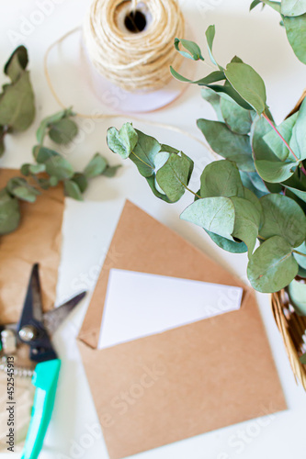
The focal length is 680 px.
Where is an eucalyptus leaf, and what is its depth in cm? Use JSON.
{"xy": [246, 222], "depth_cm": 52.5}
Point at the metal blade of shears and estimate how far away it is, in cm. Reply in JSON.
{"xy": [61, 313], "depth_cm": 77.8}
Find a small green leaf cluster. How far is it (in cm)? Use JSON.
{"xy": [153, 162], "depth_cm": 51.9}
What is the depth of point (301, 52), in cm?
55.6
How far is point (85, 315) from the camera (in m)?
0.783
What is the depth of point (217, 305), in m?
0.775
